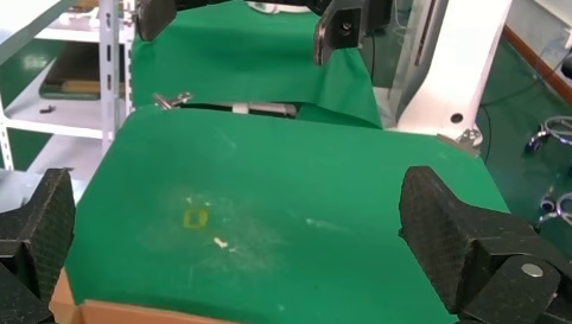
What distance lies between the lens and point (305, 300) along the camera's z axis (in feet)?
1.962

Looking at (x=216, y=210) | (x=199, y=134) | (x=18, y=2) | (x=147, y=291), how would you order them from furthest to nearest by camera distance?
(x=199, y=134) > (x=216, y=210) > (x=147, y=291) > (x=18, y=2)

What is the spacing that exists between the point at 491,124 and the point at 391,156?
86.86 inches

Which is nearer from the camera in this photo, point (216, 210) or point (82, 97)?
point (216, 210)

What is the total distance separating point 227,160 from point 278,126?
0.475 ft

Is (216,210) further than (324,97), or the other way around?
(324,97)

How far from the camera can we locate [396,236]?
0.713 metres

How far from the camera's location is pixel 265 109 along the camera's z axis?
4.923 ft

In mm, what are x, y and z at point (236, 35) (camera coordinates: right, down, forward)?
(-132, -336, 1356)

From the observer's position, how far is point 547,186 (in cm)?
245.8

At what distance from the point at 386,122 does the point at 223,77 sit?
95.4 cm

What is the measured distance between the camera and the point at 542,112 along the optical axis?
10.115ft

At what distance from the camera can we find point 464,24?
1.873 meters

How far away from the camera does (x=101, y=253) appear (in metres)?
0.603

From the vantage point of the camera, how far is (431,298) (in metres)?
0.633

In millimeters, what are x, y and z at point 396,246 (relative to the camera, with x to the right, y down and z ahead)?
(139, 108, 698)

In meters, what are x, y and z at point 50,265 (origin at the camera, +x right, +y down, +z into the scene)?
(-0.057, 0.025, 0.119)

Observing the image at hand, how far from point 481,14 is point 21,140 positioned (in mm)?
1813

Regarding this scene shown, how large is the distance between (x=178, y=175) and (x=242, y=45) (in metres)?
0.707

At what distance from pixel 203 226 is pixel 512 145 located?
2.381m

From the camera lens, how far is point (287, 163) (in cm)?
81.9

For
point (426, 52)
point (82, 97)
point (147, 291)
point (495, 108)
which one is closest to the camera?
point (147, 291)

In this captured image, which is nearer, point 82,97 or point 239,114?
point 239,114
